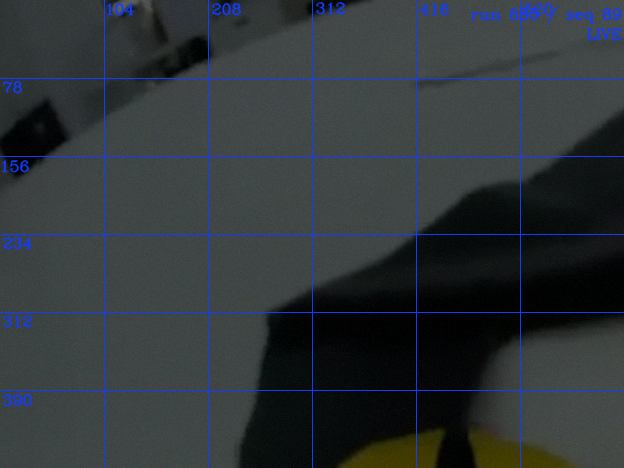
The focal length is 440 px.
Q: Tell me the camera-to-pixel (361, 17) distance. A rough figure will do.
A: 691 mm
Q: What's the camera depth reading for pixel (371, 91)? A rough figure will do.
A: 380 mm
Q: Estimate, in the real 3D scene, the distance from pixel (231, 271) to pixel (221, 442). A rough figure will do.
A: 106 mm
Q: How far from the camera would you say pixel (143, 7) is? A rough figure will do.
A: 2057 mm
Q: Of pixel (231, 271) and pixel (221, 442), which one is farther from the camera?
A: pixel (231, 271)
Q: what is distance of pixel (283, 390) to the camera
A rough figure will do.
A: 165 mm
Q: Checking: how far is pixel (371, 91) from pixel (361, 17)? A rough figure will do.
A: 395 mm
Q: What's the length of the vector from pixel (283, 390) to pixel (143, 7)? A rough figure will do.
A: 2483 mm
